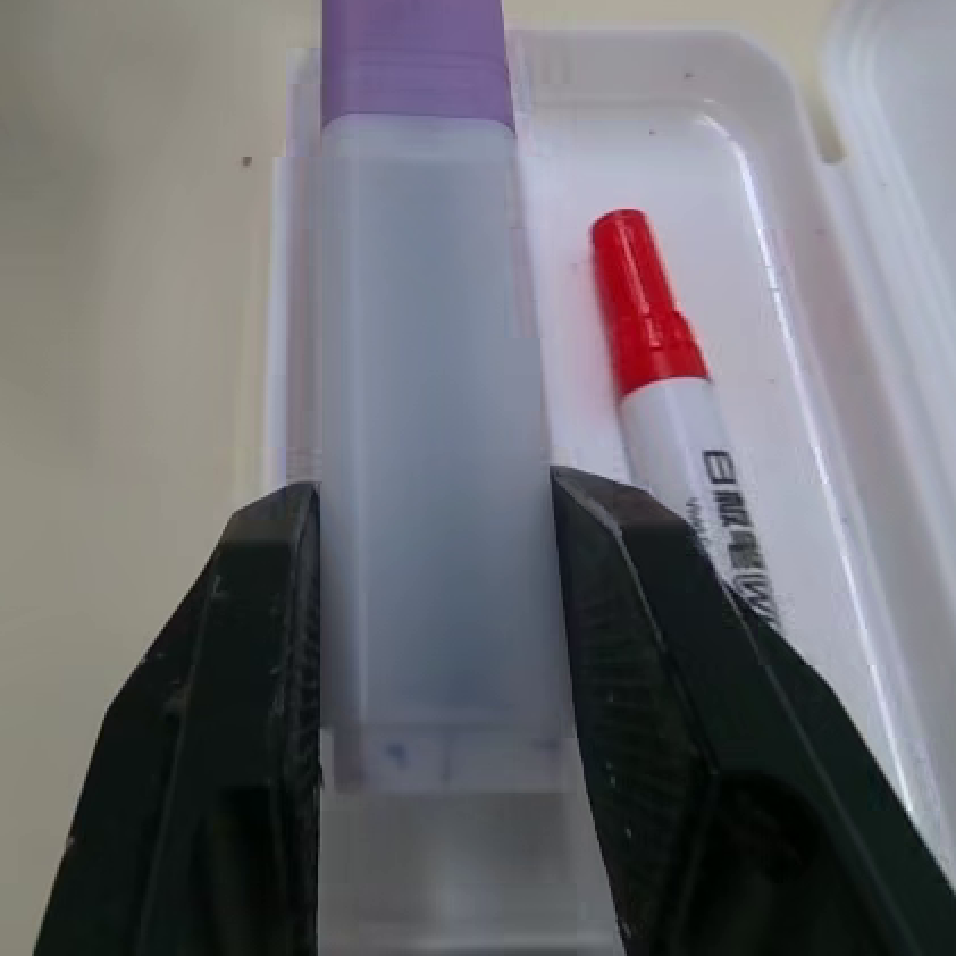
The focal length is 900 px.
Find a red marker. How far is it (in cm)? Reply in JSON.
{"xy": [680, 450], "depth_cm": 13.6}
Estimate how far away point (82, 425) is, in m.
0.143
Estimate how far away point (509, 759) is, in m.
0.084
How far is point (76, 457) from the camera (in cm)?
14.1
